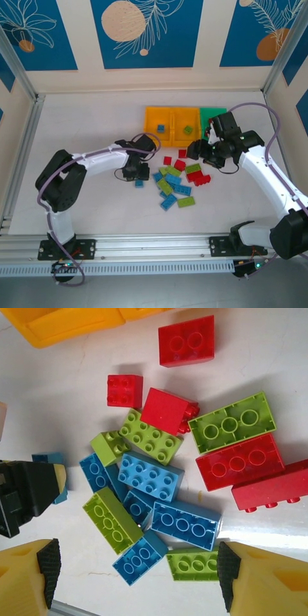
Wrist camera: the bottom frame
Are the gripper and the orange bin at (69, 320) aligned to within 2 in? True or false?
False.
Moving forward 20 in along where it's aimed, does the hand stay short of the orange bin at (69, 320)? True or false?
False.
